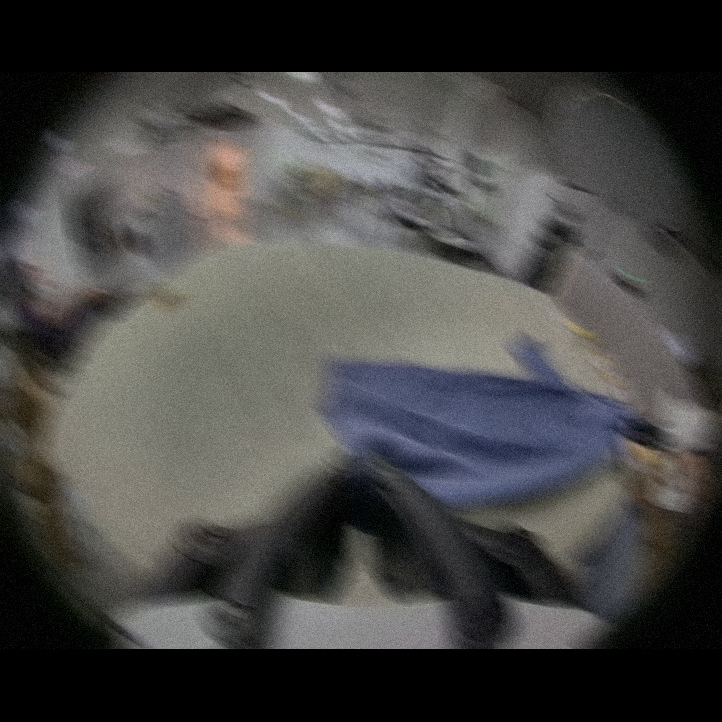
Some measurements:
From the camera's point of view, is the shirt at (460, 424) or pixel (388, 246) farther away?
pixel (388, 246)
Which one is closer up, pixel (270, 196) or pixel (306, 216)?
pixel (306, 216)
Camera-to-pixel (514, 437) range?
about 290 mm
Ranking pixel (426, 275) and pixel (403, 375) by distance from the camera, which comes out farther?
pixel (426, 275)
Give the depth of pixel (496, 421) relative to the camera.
about 314 mm
